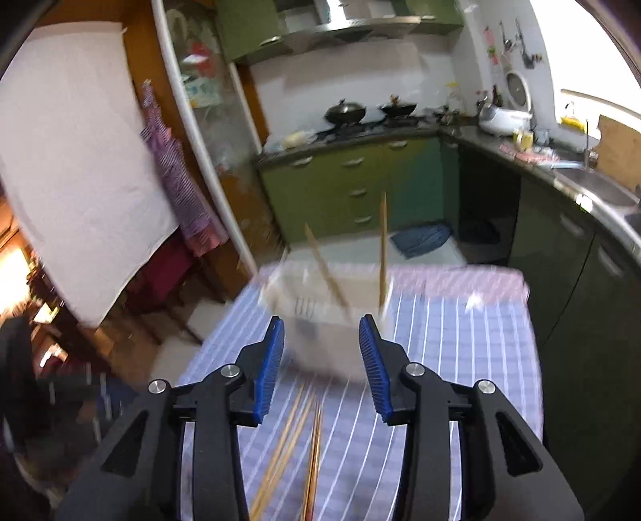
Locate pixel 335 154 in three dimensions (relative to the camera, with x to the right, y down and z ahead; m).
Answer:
(0.108, -0.718, 1.503)

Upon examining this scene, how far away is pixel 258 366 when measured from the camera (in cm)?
8.0

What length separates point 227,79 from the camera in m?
1.279

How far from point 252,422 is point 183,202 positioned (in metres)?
1.293

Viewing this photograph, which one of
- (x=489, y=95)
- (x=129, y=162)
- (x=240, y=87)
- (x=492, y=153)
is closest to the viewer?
(x=492, y=153)

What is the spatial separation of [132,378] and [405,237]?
7.716 ft

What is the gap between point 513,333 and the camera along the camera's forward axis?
0.942 feet

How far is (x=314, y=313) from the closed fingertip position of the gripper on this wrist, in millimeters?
104

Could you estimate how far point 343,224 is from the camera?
1835 millimetres

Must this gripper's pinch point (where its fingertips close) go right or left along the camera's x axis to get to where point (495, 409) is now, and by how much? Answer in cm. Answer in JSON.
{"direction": "right", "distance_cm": 5.4}

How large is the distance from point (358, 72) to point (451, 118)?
825 millimetres

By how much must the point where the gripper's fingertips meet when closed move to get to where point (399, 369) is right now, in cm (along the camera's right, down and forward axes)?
(2.8, 0.1, -5.0)

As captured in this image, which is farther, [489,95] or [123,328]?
[123,328]

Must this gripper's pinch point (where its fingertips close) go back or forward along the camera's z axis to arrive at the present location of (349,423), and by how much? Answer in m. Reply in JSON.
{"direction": "forward", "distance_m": 0.141}

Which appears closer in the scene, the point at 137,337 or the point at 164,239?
the point at 164,239

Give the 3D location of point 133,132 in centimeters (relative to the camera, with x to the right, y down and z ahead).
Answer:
(-94.6, -67.3, 85.5)

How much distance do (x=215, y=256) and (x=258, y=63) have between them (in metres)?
1.644

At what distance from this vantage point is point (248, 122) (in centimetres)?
158.1

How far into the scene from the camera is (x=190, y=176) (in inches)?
42.67

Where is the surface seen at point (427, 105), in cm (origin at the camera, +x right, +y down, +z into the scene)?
(92.0, -134.4, 162.5)

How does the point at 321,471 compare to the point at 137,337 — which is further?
the point at 137,337

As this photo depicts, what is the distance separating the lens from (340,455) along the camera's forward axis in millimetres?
235

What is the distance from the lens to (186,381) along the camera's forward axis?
376mm

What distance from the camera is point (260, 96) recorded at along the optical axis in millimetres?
1711

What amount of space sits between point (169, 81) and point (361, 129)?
129.7cm

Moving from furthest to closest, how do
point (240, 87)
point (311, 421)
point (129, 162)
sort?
point (240, 87) → point (129, 162) → point (311, 421)

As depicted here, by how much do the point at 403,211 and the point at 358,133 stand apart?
651mm
